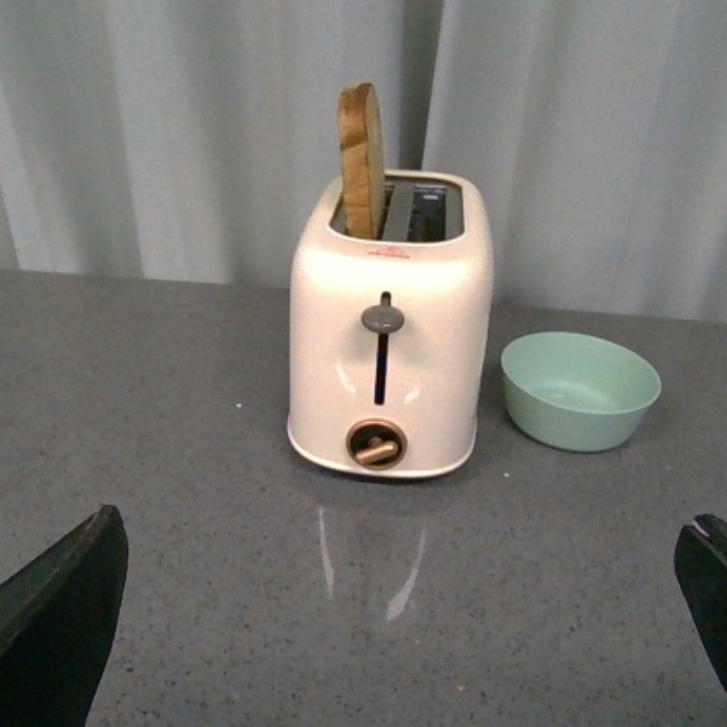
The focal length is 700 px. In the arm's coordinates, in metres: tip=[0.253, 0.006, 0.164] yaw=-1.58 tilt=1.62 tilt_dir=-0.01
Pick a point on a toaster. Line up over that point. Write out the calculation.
Toaster: at (387, 311)
Going straight down, the gripper lands: below the picture
Gap right in the picture: about 0.023 m
Gap up in the picture: about 0.281 m
Picture right, in the arm's axes = (cos(yaw), sin(yaw)) = (cos(-1.58), sin(-1.58)) = (-0.009, -1.000)
Picture up, in the arm's axes = (-sin(yaw), cos(yaw)) = (1.000, -0.009)
Move = gap right * picture right + gap up * picture up = 0.023 * (-0.009, -1.000) + 0.281 * (1.000, -0.009) = (0.281, -0.026) m
Goal = tip + move = (0.253, 0.006) + (0.281, -0.026) = (0.534, -0.020) m
Distance to move = sqrt(0.281^2 + (-0.026)^2) = 0.282 m
Already lined up (within 0.02 m)? 0.282 >= 0.02, so no
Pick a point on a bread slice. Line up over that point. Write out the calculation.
Bread slice: at (360, 111)
Going straight down, the gripper lands: below the picture
Gap right in the picture: about 0.006 m
Gap up in the picture: about 0.382 m
Picture right, in the arm's axes = (cos(yaw), sin(yaw)) = (cos(-1.58), sin(-1.58)) = (-0.009, -1.000)
Picture up, in the arm's axes = (-sin(yaw), cos(yaw)) = (1.000, -0.009)
Move = gap right * picture right + gap up * picture up = 0.006 * (-0.009, -1.000) + 0.382 * (1.000, -0.009) = (0.382, -0.009) m
Goal = tip + move = (0.253, 0.006) + (0.382, -0.009) = (0.635, -0.003) m
Distance to move = sqrt(0.382^2 + (-0.009)^2) = 0.382 m
Already lined up (within 0.02 m)? 0.382 >= 0.02, so no
